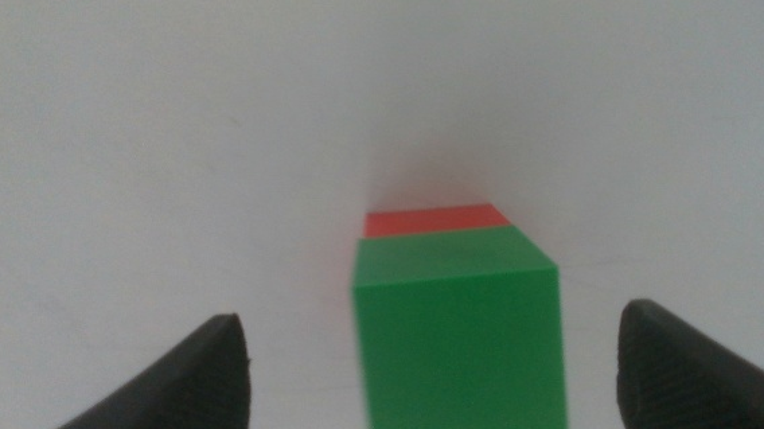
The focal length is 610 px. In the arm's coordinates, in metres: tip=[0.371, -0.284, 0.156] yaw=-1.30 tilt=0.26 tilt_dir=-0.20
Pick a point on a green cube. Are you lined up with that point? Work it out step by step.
Green cube: at (456, 299)
Where the gripper would land: (428, 328)
Offset right in the image ≈ 0.006 m
Offset up in the image ≈ 0.006 m
Image right, in the arm's axes = (cos(yaw), sin(yaw)) = (cos(-1.30), sin(-1.30)) = (0.267, -0.964)
Image up, in the arm's axes = (-sin(yaw), cos(yaw)) = (0.964, 0.267)
Move = offset right × image right + offset up × image up = 0.006 × (0.267, -0.964) + 0.006 × (0.964, 0.267) = (0.007, -0.004) m
Goal = tip + move = (0.371, -0.284) + (0.007, -0.004) = (0.378, -0.288) m
Length of the move = √(0.007² + (-0.004)²) = 0.008 m
Lined up (within 0.02 m)? 0.008 < 0.02, so yes
